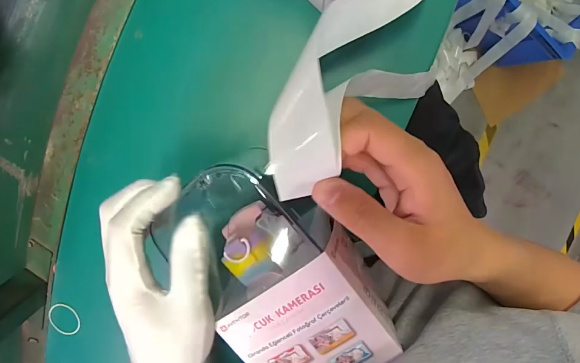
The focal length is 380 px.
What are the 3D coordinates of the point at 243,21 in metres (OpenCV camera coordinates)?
(-0.044, -0.153, 0.333)

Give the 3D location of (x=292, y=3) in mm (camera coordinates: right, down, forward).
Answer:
(3, -170, 330)

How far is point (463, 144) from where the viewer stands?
1.483ft

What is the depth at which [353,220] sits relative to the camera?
20.3 cm

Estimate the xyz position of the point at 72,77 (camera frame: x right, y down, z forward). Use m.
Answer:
(-0.236, -0.113, 0.345)

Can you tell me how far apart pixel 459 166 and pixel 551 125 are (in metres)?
1.03

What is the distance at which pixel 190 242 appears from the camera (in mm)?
218

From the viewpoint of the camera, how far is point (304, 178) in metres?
0.20

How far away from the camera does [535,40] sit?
722 millimetres

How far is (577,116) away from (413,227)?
1.41m

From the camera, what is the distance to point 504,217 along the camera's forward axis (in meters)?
1.18

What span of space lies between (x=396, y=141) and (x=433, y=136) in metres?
0.27

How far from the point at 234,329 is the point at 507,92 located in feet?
4.03

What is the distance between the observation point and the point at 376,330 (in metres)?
0.23

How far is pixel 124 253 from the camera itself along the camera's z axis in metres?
0.20

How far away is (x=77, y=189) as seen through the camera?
1.205 feet

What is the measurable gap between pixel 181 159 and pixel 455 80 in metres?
0.93
